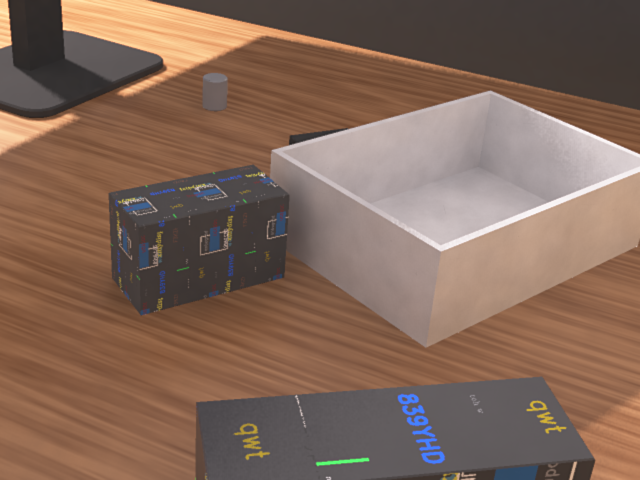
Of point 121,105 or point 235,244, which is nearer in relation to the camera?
point 235,244

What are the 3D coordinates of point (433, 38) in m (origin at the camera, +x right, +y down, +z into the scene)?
(0.160, -0.283, 1.352)

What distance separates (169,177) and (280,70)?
0.316 meters

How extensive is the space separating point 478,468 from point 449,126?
470 mm

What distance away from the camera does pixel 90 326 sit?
673 millimetres

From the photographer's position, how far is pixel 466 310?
694 millimetres

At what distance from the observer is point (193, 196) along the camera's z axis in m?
0.695

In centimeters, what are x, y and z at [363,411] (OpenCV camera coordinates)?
(2.3, 9.0, 50.3)

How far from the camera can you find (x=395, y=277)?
685 mm

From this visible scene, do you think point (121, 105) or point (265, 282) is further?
point (121, 105)

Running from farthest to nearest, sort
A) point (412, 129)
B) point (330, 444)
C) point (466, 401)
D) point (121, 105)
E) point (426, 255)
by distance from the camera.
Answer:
point (121, 105), point (412, 129), point (426, 255), point (466, 401), point (330, 444)

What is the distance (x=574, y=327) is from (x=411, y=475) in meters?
0.295

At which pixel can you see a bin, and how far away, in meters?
[451, 198], 0.880 meters

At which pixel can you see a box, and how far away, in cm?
(197,237), 68.3 cm

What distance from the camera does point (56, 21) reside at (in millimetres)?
1073

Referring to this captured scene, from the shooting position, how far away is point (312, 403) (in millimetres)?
506

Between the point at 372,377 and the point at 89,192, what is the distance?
1.110 feet

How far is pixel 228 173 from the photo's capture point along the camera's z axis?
0.732 metres

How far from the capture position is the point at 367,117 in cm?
104.1
